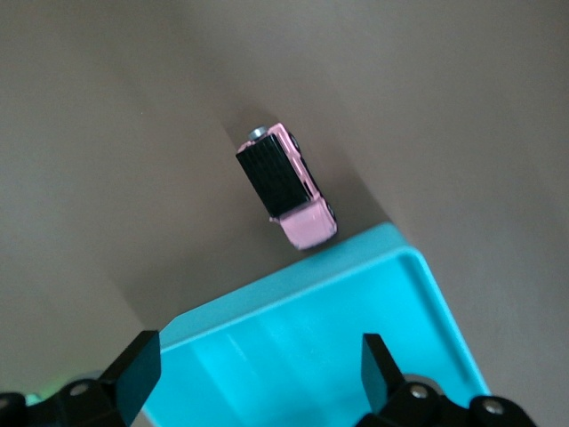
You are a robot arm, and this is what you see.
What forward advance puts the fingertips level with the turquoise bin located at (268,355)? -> About 24.5cm, forward only.
